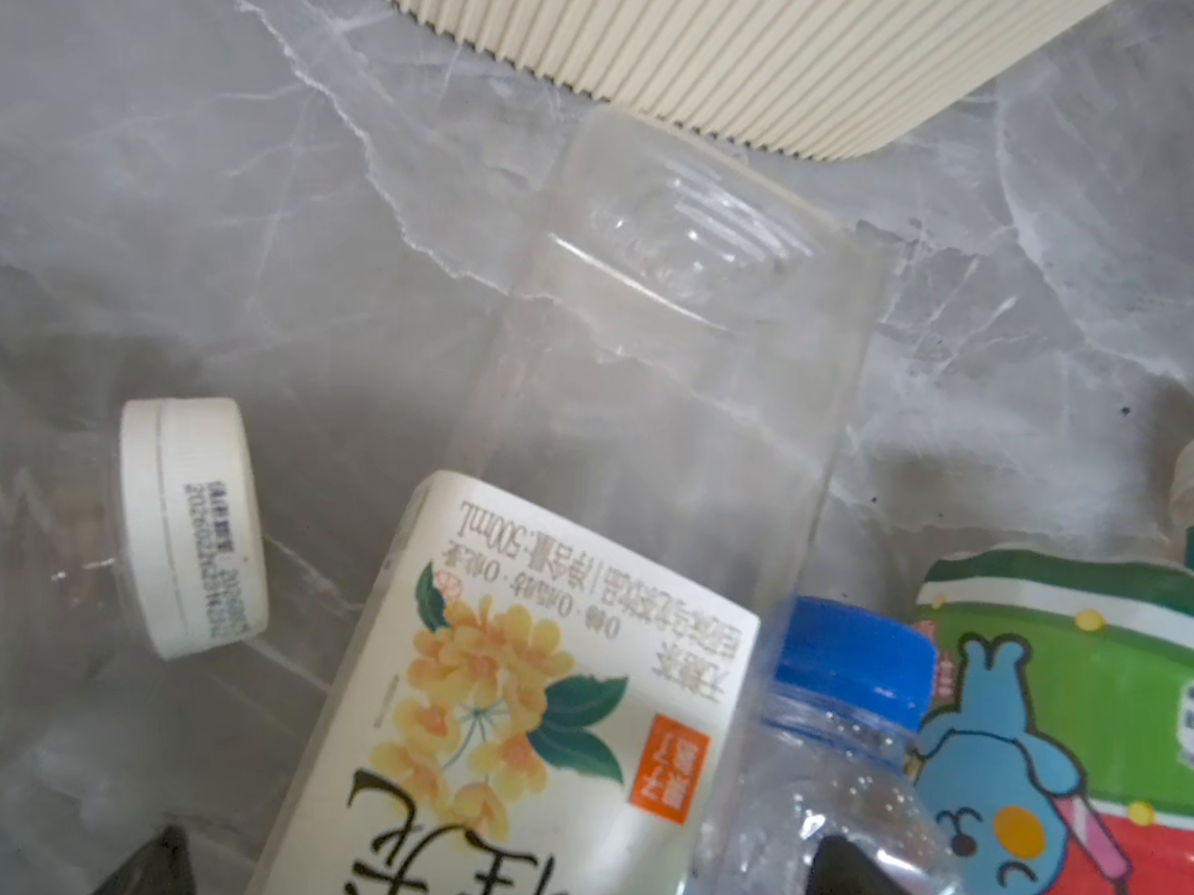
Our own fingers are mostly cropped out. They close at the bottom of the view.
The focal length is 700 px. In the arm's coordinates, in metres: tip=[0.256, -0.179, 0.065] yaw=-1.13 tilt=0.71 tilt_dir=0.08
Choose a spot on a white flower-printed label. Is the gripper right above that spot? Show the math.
White flower-printed label: pixel (515, 693)
Going straight down, the gripper lands at: (489, 876)
Offset right in the image ≈ 0.003 m
Offset up in the image ≈ 0.023 m
Image right, in the arm's axes = (cos(yaw), sin(yaw)) = (cos(-1.13), sin(-1.13)) = (0.427, -0.904)
Image up, in the arm's axes = (-sin(yaw), cos(yaw)) = (0.904, 0.427)
Move = offset right × image right + offset up × image up = 0.003 × (0.427, -0.904) + 0.023 × (0.904, 0.427) = (0.022, 0.007) m
Goal = tip + move = (0.256, -0.179) + (0.022, 0.007) = (0.278, -0.172) m
Distance to move = √(0.022² + 0.007²) = 0.023 m
Lined up (within 0.02 m)? 0.023 ≥ 0.02, so no
